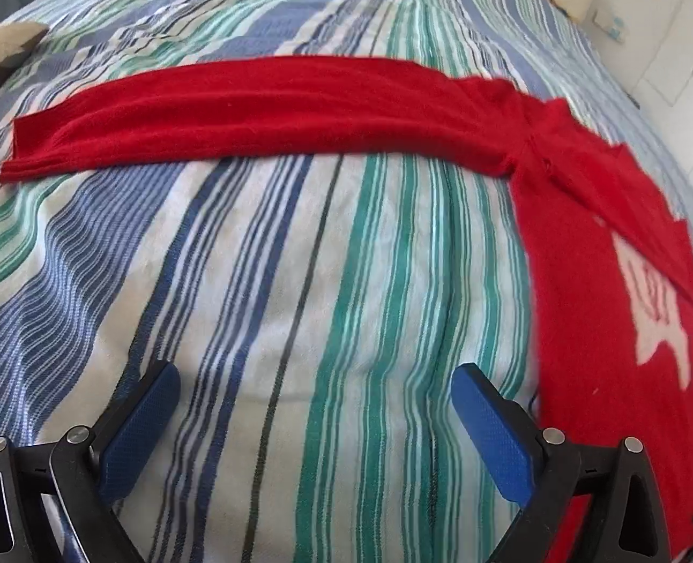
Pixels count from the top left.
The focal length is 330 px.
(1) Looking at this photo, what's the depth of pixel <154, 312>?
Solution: 10.5 cm.
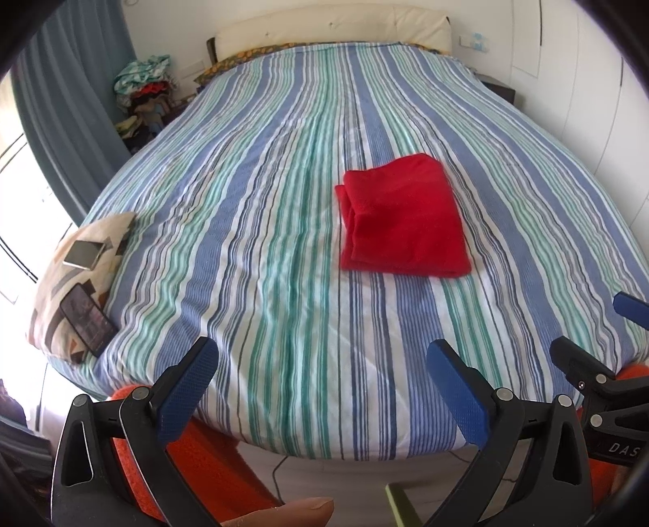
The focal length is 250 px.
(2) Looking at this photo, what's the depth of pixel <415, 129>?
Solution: 54.7 cm.
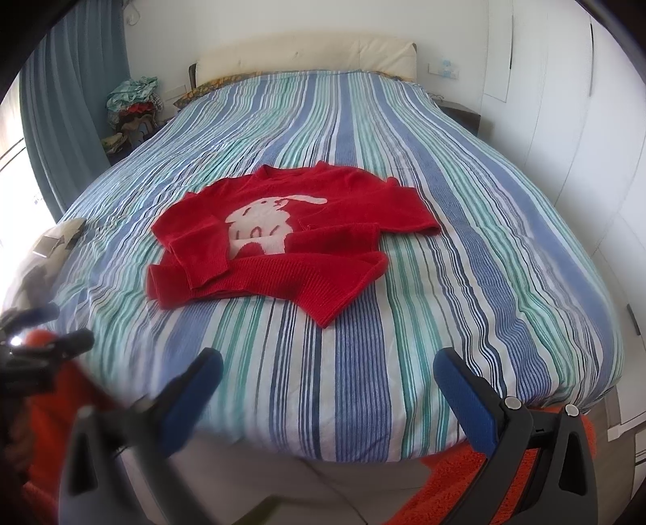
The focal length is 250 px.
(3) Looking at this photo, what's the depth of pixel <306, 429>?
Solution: 20.1 cm.
